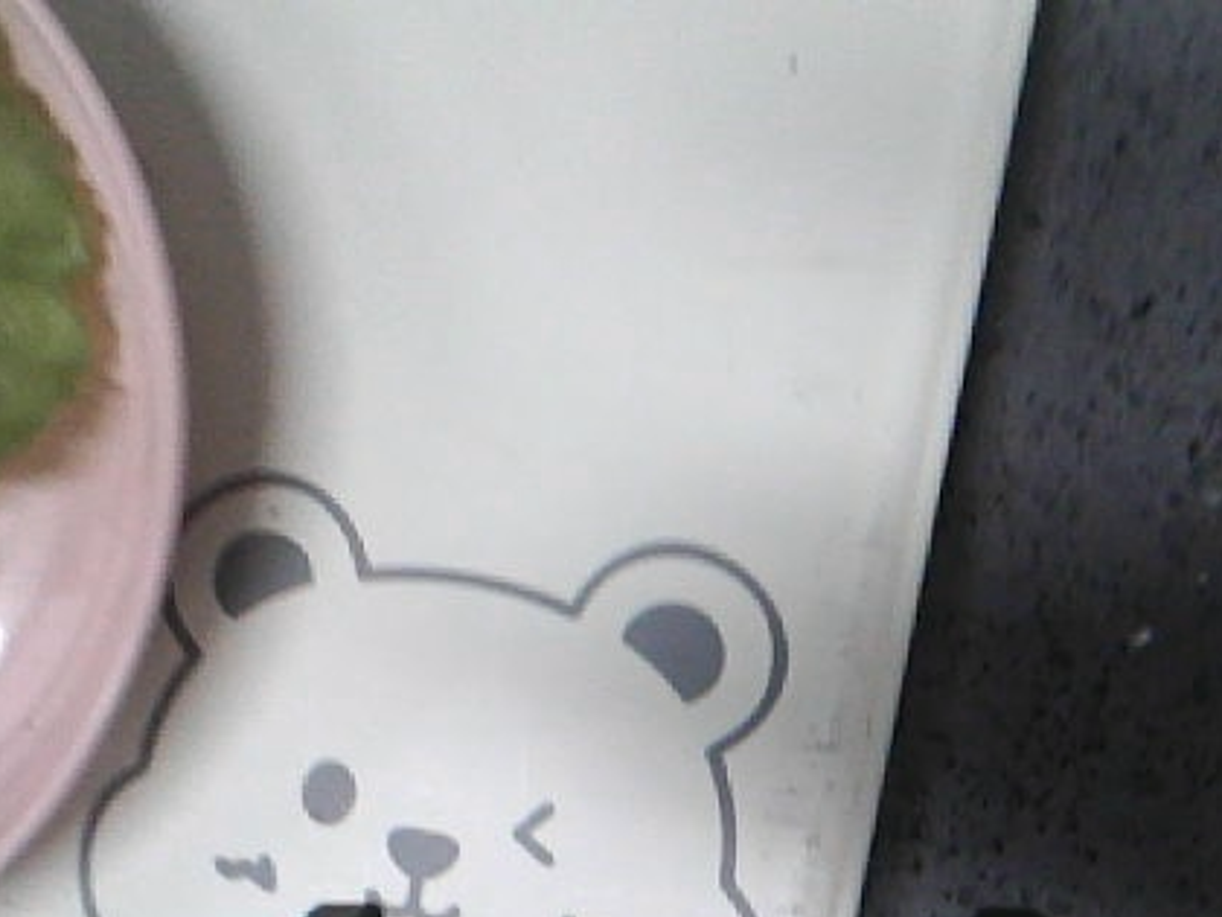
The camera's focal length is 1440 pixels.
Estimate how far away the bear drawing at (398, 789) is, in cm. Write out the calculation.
Actual size ≈ 10.2 cm
Edges: (146, 730), (738, 869)
Size in pixels = √((738 - 146)² + (869 - 730)²) = 608 px
Distance from the camera = focal length × actual size / size in pixels = 1440 × 10.2 / 608 = 24.2 cm
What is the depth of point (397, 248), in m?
0.23
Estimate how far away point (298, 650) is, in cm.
23.8
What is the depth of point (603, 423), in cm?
23.0
